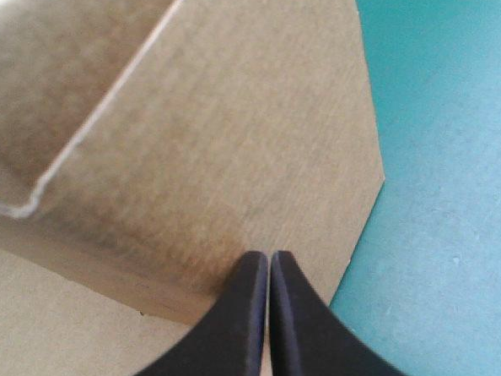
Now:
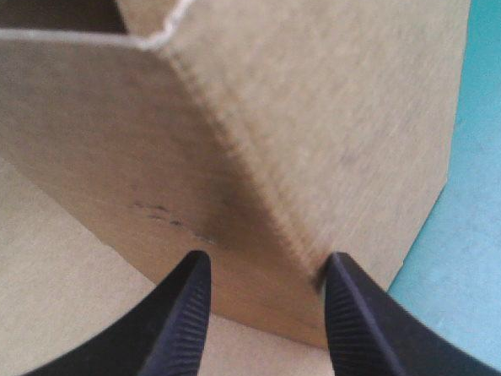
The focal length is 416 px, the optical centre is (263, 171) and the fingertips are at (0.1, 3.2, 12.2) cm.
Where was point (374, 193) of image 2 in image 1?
[296, 223]
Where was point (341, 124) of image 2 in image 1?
[235, 192]
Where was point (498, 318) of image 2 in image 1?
[437, 300]
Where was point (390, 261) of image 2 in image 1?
[333, 264]
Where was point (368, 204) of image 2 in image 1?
[290, 234]
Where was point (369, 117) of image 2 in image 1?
[268, 173]
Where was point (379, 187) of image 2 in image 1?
[299, 216]
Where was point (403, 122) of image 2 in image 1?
[313, 159]
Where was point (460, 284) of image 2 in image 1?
[403, 273]
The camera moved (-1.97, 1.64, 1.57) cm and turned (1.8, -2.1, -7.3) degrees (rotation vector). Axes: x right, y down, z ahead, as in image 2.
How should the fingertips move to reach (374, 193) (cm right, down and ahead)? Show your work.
Same point in image 1: (296, 223)
Lens distortion: small
Without the rotation = (296, 223) rotated by (-1.8, 2.1, 7.3) degrees = (304, 241)
Shift in x = 304 − 374 = -70 px
Pixels from centre = 304 − 263 = 41 px
Depth = (focal length × move right − pixels from centre × move ahead) ÷ shift = (416 × (-1.97) − 41 × 1.57) ÷ (-70) = (-819.52 − 64.37) ÷ (-70) = -883.89 ÷ (-70) = 12.6 cm
Right of the camera = (x − centre x) × depth ÷ focal length = (374 − 263) × 12.6 ÷ 416 = 3.4 cm
Down from the camera = (y − centre y) × depth ÷ focal length = (193 − 171) × 12.6 ÷ 416 = 0.7 cm
Offset = (right, down, depth) − fingertips = (3.4, 0.7, 12.6) − (0.1, 3.2, 12.2) = (3.3, -2.5, 0.4) cm
Between the fingers? no
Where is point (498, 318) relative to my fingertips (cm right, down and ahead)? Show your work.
Same point in image 1: (437, 300)
Lens distortion: small
Without the rotation = (437, 300) rotated by (-1.8, 2.1, 7.3) degrees = (438, 339)
Shift in x = 438 − 498 = -60 px
Pixels from centre = 438 − 263 = 175 px
Depth = (focal length × move right − pixels from centre × move ahead) ÷ shift = (416 × (-1.97) − 175 × 1.57) ÷ (-60) = (-819.52 − 274.75) ÷ (-60) = -1094.27 ÷ (-60) = 18.2 cm
Right of the camera = (x − centre x) × depth ÷ focal length = (498 − 263) × 18.2 ÷ 416 = 10.3 cm
Down from the camera = (y − centre y) × depth ÷ focal length = (318 − 171) × 18.2 ÷ 416 = 6.4 cm
Offset = (right, down, depth) − fingertips = (10.3, 6.4, 18.2) − (0.1, 3.2, 12.2) = (10.2, 3.2, 6.0) cm
Between the fingers? no
